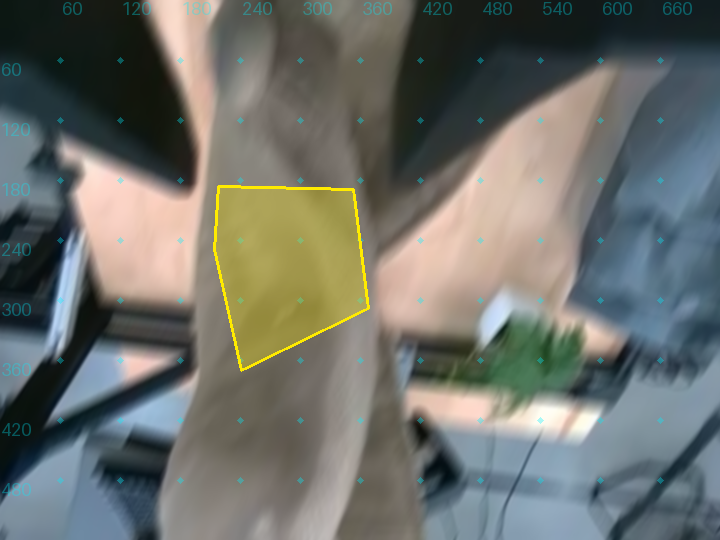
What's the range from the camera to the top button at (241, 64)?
2.9 in
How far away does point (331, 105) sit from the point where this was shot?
3.2 in
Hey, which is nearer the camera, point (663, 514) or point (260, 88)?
point (260, 88)
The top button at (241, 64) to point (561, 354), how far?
20.9 in
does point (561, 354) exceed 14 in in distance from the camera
yes
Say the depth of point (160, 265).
25.4 in
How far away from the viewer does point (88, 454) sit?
31.9 in
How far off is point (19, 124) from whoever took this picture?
56.6 in
